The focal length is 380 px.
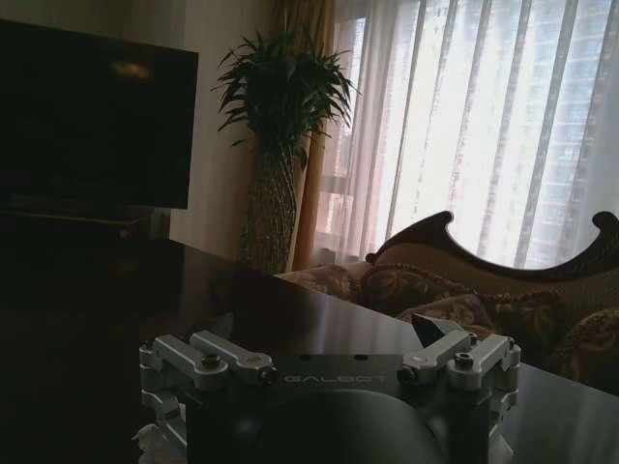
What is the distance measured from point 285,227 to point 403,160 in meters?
0.845

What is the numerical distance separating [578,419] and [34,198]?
2551mm

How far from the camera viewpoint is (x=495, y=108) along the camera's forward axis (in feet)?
6.558

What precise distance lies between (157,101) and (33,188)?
84.0cm

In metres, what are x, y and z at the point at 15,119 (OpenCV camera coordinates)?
(-1.562, -0.626, 2.021)

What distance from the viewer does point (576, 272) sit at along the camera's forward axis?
132.6cm

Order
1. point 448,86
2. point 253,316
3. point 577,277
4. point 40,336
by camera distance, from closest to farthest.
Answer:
point 40,336
point 253,316
point 577,277
point 448,86

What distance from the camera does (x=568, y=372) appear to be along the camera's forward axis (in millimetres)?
1066

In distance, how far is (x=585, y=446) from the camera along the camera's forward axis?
0.255 metres

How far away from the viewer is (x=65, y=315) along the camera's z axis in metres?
0.369

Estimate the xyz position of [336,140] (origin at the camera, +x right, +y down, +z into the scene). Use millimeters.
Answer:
(217, -665, 2662)

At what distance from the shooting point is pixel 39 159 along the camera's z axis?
207.6cm

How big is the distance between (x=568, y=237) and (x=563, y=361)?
95.0cm

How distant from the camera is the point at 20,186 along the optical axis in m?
2.080

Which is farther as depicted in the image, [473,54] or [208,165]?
[208,165]

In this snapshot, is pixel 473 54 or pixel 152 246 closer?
pixel 152 246

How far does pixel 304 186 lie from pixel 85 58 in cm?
149.3

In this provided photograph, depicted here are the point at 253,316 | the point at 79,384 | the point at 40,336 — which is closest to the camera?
the point at 79,384

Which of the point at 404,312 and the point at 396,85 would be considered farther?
the point at 396,85

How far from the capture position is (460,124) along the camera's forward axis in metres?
2.108

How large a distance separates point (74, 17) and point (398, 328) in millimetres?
2686

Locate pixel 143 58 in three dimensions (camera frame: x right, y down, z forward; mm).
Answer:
(-910, -996, 2111)

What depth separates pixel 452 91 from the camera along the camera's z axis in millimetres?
2137
